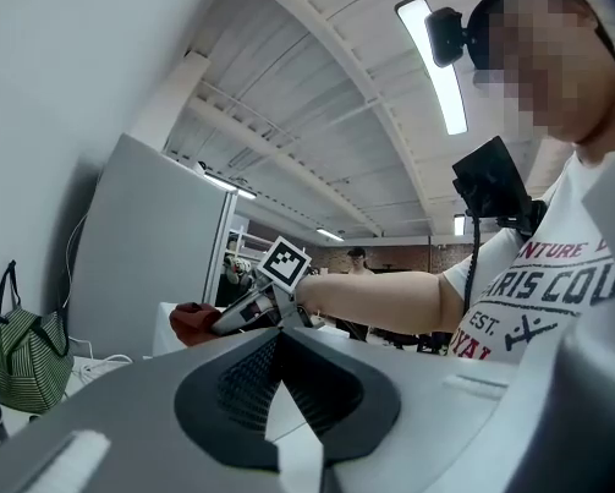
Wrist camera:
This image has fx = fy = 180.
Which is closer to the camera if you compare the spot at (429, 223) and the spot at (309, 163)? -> The spot at (309, 163)
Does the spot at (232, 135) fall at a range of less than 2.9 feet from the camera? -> No
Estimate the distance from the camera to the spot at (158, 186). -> 1.7 feet
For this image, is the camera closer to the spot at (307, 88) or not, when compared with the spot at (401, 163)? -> Yes
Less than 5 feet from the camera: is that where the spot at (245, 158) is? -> No
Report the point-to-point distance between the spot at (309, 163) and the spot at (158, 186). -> 8.6 feet
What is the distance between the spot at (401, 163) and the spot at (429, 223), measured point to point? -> 7.2 feet
